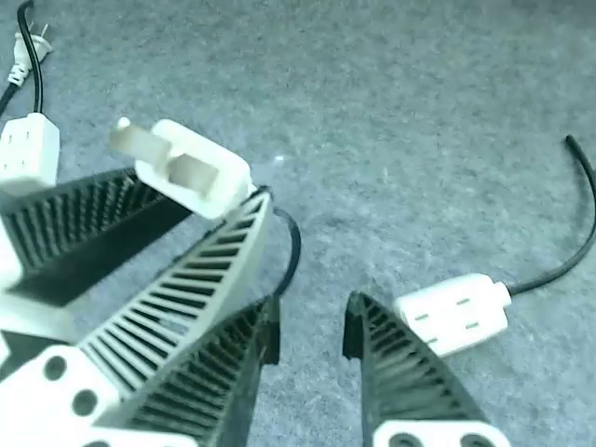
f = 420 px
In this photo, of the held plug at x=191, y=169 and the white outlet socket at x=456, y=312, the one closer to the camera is the held plug.
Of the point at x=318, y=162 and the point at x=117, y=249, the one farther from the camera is the point at x=318, y=162.
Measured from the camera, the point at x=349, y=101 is 10.9 in away.
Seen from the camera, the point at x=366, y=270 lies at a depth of 9.3 in.
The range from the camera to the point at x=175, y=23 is 12.2 in.
